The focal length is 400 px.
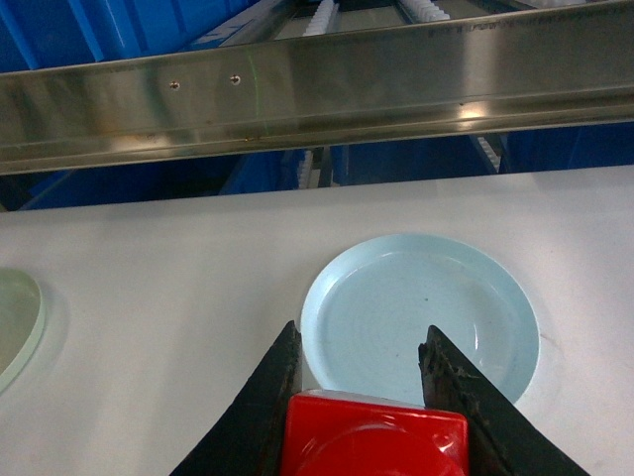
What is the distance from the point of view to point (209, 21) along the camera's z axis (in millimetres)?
483

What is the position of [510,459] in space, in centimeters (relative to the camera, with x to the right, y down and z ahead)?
(2.9, 3.3, 6.1)

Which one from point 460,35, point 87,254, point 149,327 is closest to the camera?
point 460,35

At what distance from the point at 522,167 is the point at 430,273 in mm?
542

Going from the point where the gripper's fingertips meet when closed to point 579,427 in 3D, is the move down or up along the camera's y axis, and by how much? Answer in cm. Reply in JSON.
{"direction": "down", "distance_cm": 10.0}

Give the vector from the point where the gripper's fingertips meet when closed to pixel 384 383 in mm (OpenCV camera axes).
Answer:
(37, 81, 198)

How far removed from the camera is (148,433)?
300mm

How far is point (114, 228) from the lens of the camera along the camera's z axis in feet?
1.541

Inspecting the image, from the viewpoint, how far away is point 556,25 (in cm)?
30.8

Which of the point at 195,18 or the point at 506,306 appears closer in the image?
the point at 506,306

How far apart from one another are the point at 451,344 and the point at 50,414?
0.360 m

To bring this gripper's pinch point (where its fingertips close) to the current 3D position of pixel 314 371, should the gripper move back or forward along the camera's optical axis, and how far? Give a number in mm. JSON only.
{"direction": "forward", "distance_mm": 201}

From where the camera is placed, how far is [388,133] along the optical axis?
382 mm

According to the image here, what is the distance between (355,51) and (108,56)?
0.710 feet

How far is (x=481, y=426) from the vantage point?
6.7 cm

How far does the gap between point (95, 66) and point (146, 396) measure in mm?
286

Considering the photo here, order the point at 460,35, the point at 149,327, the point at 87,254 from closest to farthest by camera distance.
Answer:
the point at 460,35 < the point at 149,327 < the point at 87,254

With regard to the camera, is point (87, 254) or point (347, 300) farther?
point (87, 254)

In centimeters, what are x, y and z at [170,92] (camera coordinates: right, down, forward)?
(-14.0, -14.0, 36.0)

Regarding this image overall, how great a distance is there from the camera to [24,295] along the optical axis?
403 millimetres

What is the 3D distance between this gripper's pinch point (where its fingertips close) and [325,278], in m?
0.261

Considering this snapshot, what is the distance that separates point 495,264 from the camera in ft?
1.131

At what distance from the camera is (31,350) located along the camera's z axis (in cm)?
35.1

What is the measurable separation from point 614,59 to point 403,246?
232 mm

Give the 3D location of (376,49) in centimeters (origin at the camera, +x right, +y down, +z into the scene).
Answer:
(4.3, -16.2, 32.5)

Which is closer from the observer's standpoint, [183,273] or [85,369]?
[85,369]

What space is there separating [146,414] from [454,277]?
28.2cm
